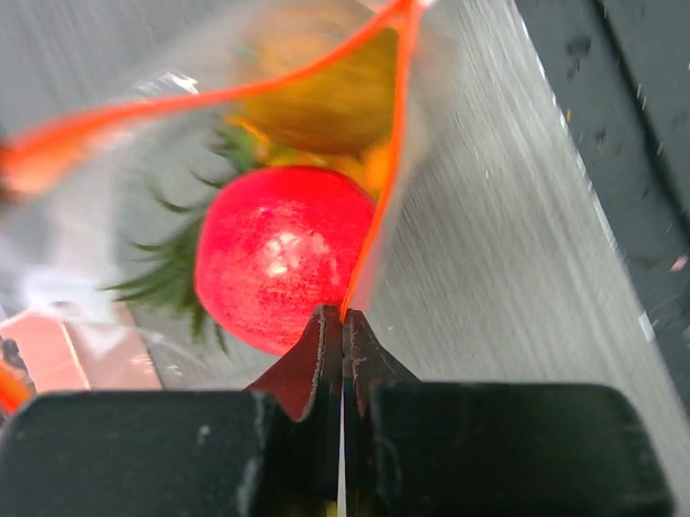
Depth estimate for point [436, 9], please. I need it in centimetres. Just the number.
30.8

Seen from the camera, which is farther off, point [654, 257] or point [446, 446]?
point [654, 257]

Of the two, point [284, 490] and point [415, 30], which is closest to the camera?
point [284, 490]

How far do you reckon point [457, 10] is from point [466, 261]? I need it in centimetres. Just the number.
17.5

